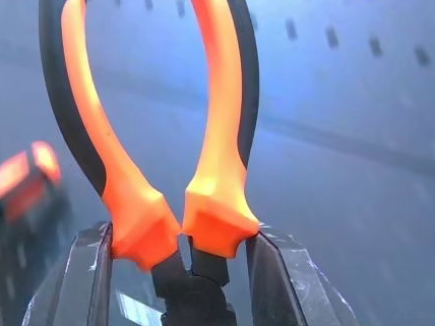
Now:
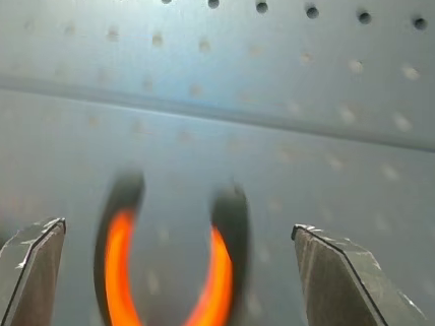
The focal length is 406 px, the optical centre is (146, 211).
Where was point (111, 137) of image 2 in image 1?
[156, 122]
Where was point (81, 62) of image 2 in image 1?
[141, 57]
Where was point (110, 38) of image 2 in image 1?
[166, 39]
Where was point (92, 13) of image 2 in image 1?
[155, 16]
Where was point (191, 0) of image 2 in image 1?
hidden
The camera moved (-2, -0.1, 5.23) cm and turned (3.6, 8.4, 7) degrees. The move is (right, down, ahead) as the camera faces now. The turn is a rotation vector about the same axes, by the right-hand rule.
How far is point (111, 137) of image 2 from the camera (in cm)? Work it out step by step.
Match in image 1: (156, 122)
Lens distortion: small
Without the rotation = (156, 122) rotated by (-3.6, -8.4, -7) degrees = (87, 151)
Shift in x = 87 - 111 = -24 px
Pixels from centre = 87 - 146 = -59 px
Depth = (focal length * move right - pixels from centre * move ahead) / shift = (406 * (-2) - (-59) * 5.23) / (-24) = (-812 - (-308.57)) / (-24) = -503.43 / (-24) = 21.0 cm
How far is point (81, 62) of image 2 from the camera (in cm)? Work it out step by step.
Match in image 1: (141, 57)
Lens distortion: small
Without the rotation = (141, 57) rotated by (-3.6, -8.4, -7) degrees = (65, 89)
Shift in y = 89 - 62 = 27 px
Pixels from centre = 89 - 211 = -122 px
Depth = (focal length * move down - pixels from centre * move ahead) / shift = (406 * (-0.1) - (-122) * 5.23) / 27 = (-40.6 - (-638.06)) / 27 = 597.46 / 27 = 22.1 cm
